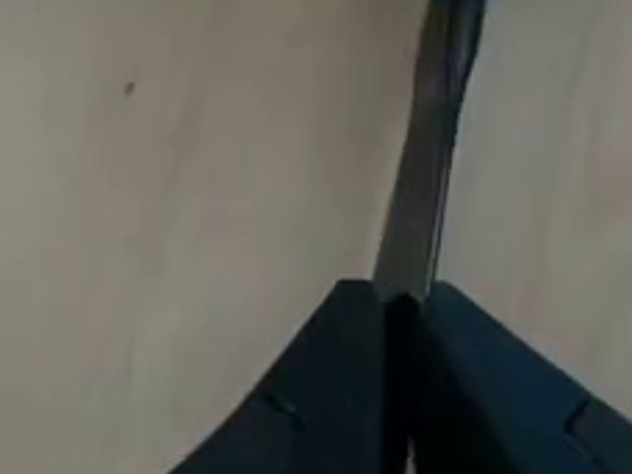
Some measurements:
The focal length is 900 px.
What's the spatial distance between the surface at column 37, row 225 and the surface at column 550, row 433? Roughly 0.060 m in a straight line.
What is the range offset of the surface at column 65, row 170 behind the surface at column 550, row 433? Around 0.031 m, I think.
If you stretched a string from the surface at column 6, row 42 straight to the surface at column 577, row 334, how long would it be? I get 0.074 m.
Estimate the distance from the camera to the surface at column 37, row 225. That's 0.101 m.
Tell me the distance from the viewpoint to the surface at column 67, row 297. The depth is 0.098 m.
the depth at the surface at column 613, row 361? The depth is 0.094 m.
